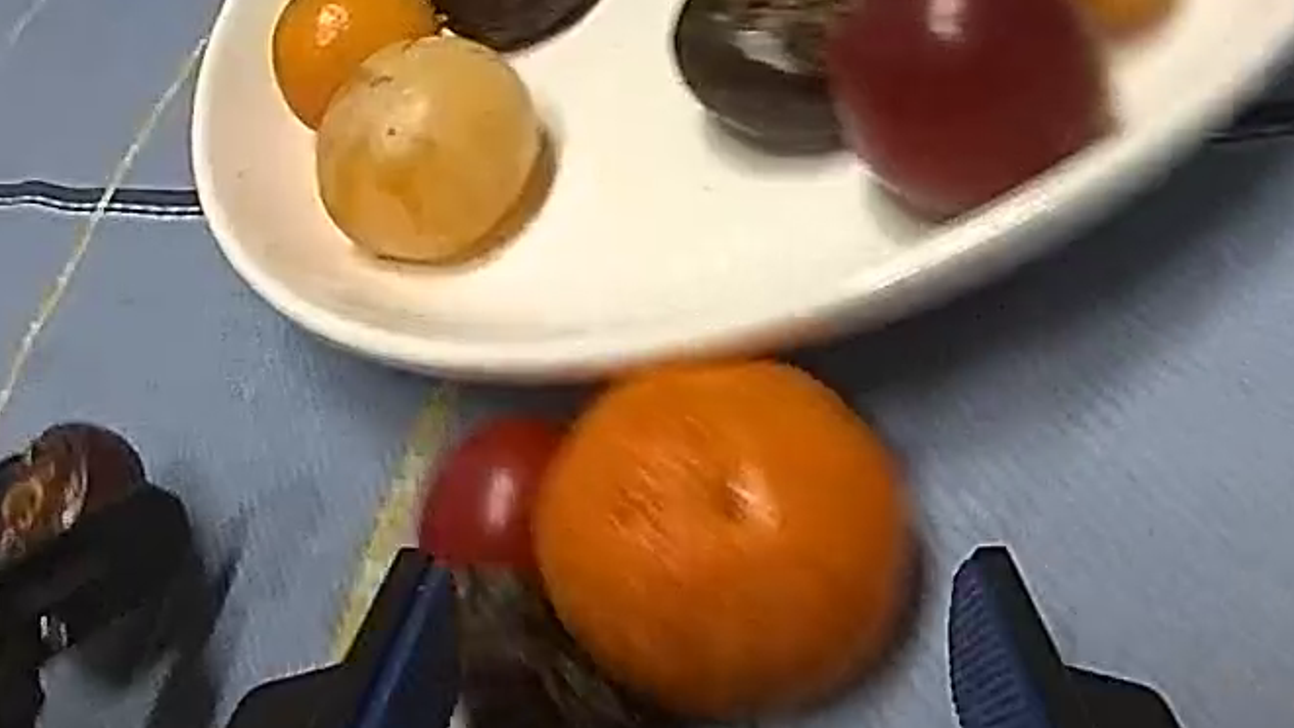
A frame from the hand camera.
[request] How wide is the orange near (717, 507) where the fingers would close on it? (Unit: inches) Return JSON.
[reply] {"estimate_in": 1.8}
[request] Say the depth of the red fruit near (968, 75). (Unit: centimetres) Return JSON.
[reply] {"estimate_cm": 15.8}
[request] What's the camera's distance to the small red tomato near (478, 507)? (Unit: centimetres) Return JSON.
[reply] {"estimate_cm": 16.4}
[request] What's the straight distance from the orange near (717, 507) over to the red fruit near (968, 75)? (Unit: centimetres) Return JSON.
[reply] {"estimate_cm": 6.7}
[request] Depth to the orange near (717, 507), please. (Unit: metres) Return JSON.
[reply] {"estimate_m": 0.138}
